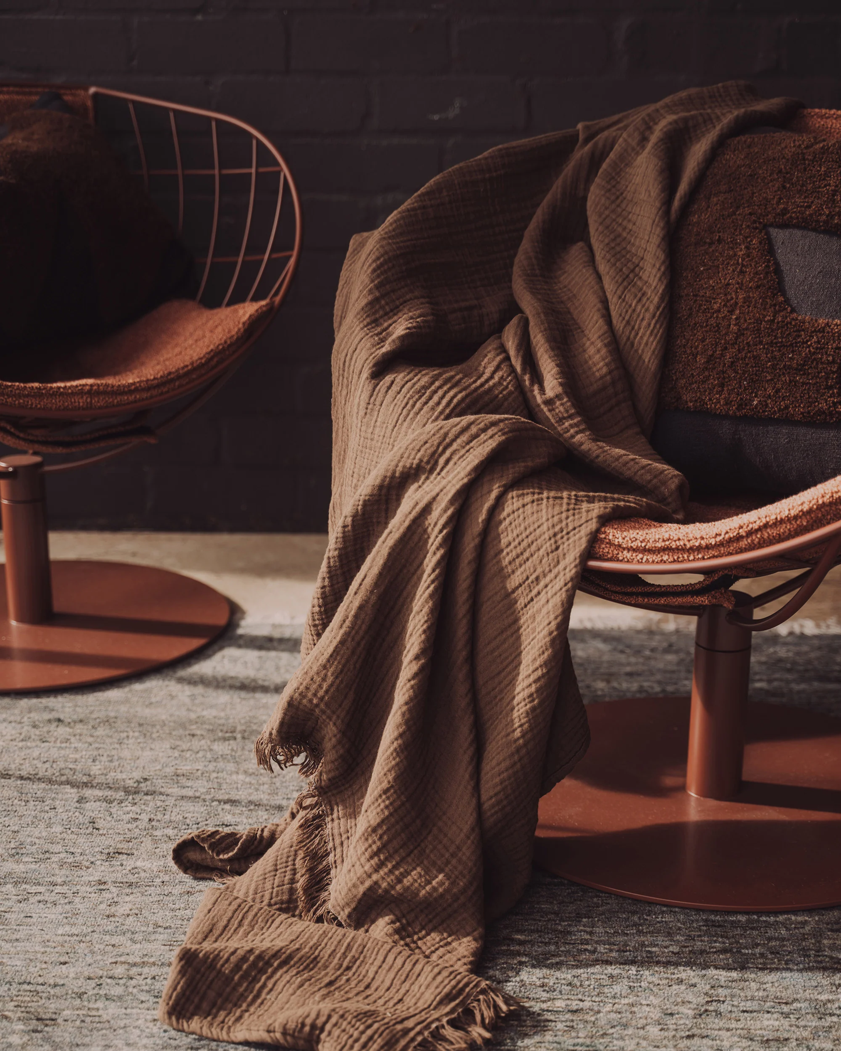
[request] Planning a pinch grasp: is the chair pedestal column at x=718, y=706 narrower than the 0.2 feet finger gap? Answer yes or no.
[reply] No.
